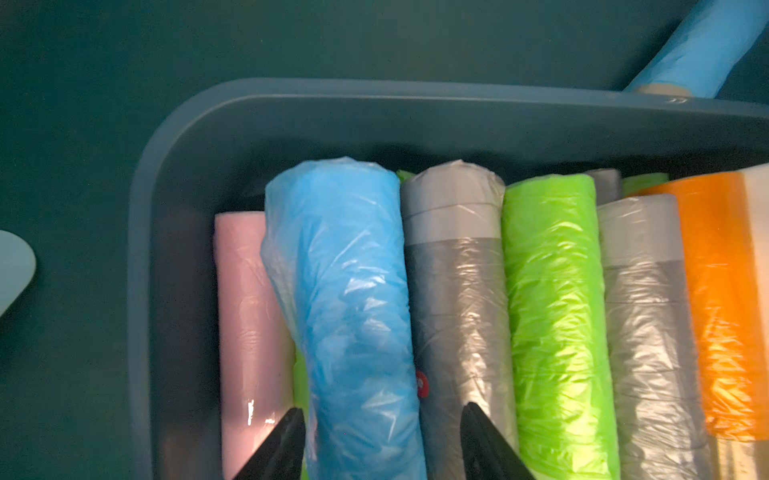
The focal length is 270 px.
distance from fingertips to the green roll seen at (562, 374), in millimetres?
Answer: 77 millimeters
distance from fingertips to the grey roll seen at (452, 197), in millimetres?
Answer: 79 millimeters
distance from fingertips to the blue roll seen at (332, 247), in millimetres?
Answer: 56 millimeters
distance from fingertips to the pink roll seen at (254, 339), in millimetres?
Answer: 74 millimeters
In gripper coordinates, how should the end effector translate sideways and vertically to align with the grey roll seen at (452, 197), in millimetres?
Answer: right: 29 millimeters, then up: 59 millimeters
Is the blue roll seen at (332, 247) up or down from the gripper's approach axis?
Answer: up
